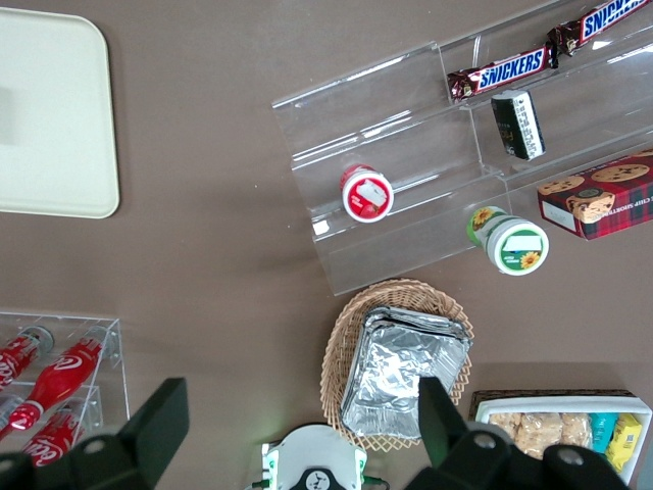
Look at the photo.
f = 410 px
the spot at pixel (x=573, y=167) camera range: 0.536 m
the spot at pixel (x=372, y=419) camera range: 0.600 m
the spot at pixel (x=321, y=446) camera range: 0.683 m
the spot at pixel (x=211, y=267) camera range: 0.618 m
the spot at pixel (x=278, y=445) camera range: 0.700 m
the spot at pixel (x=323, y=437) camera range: 0.693 m
